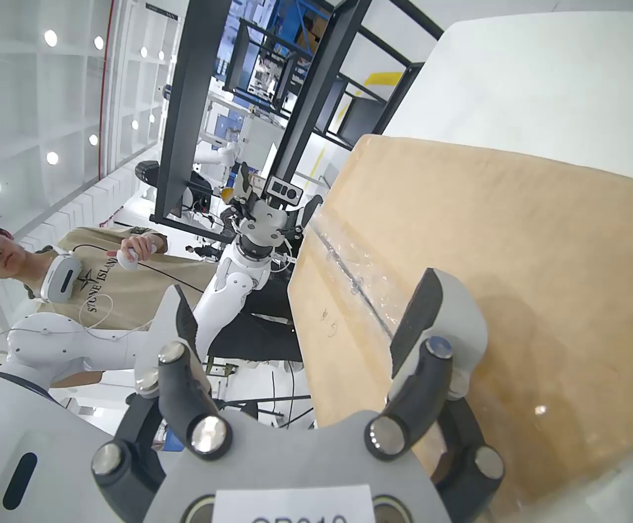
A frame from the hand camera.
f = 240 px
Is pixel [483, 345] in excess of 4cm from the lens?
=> Yes
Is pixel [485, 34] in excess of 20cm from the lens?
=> Yes
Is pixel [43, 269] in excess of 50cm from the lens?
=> Yes
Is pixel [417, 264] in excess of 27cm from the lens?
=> No
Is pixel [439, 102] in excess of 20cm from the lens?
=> Yes
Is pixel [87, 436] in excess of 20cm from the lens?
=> Yes
